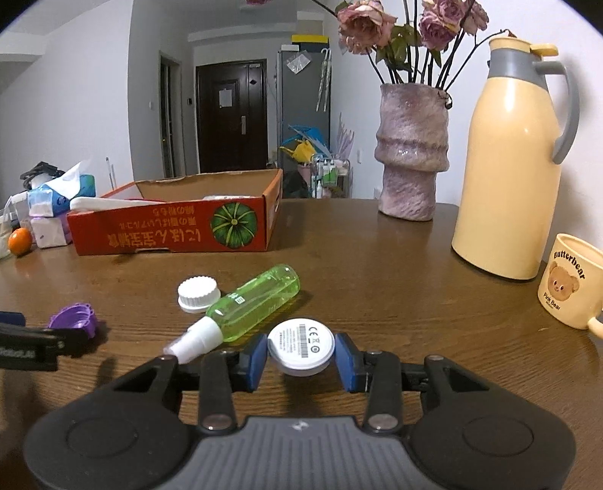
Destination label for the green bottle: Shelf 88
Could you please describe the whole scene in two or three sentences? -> A brown wooden table holds an open red box, a green bottle with a white top, a vase of flowers, a tall pale yellow jug and a mug with a bear on it. In the foreground, a black gripper has a round white object between its blue-tipped jaws. Behind the table are white walls and a dark door.
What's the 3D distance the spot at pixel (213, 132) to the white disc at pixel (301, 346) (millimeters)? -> 4849
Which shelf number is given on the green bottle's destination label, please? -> The label gives shelf number 88.
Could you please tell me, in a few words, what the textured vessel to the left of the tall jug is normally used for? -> Holding and displaying flowers
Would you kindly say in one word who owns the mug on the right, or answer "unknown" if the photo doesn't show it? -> Unknown
